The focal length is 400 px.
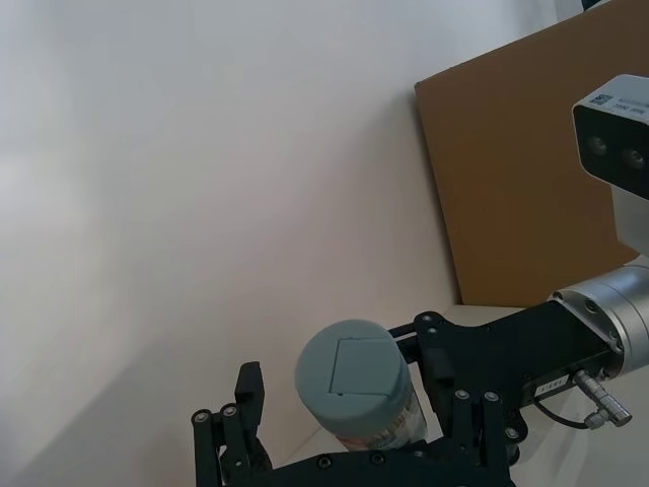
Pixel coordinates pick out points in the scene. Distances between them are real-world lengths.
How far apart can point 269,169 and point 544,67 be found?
49.4cm

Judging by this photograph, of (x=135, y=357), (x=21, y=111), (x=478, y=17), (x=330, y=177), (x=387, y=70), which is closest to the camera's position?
(x=21, y=111)

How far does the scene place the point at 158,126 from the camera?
0.489 m

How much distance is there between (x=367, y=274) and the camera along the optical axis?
737mm

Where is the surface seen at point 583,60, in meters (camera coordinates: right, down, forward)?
(0.411, -0.283, 0.631)

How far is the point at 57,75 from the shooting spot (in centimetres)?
41.7

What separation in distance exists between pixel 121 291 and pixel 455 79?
684 mm

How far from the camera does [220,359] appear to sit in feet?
1.725

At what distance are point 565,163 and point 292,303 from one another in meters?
0.528

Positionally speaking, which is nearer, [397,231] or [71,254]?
[71,254]

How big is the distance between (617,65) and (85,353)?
32.36 inches

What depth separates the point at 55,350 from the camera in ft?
1.325

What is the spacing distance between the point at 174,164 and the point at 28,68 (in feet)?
0.558

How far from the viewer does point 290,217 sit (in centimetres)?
62.3

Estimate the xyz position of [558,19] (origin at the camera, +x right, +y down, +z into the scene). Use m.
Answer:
(0.887, -0.832, 1.511)

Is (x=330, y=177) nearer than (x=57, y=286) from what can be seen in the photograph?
No

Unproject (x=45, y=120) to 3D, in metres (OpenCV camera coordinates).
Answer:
(-0.291, -0.122, 0.410)

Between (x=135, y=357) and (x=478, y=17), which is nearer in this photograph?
(x=135, y=357)

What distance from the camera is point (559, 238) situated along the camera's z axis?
2.423 feet

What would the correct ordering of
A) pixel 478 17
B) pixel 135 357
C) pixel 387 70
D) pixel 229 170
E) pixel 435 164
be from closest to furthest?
pixel 135 357 → pixel 229 170 → pixel 387 70 → pixel 435 164 → pixel 478 17

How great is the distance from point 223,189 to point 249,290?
14.6cm

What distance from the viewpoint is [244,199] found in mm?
571

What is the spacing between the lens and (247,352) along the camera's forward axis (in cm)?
55.6
